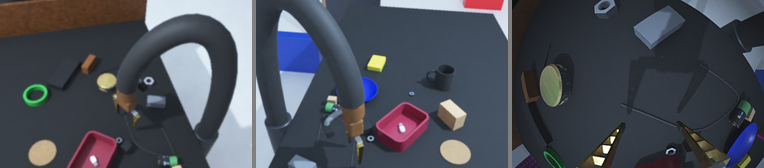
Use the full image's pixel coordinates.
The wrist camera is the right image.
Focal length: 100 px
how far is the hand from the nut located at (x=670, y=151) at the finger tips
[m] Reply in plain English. The nut located at (x=670, y=151) is located 0.090 meters from the end effector's fingertips.
